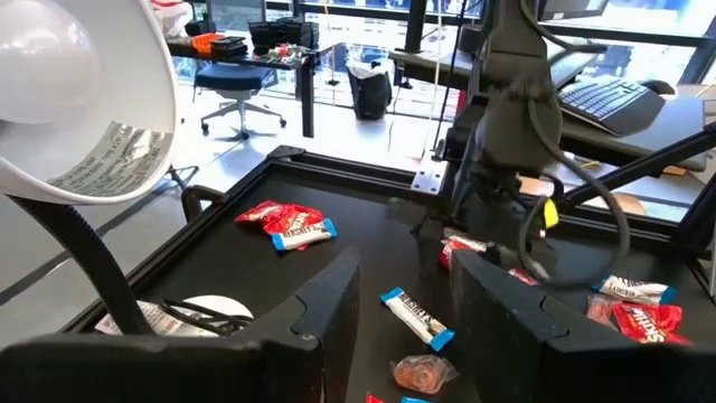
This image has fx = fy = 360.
estimated depth of the spot at pixel (378,20) (inches) = 119
further back: the spot at pixel (77,16) or the spot at pixel (414,64) = spot at pixel (414,64)
the spot at pixel (351,199) z distance from camera (inches) = 25
greater camera distance (the spot at pixel (345,346), the spot at pixel (289,287)) = spot at pixel (289,287)
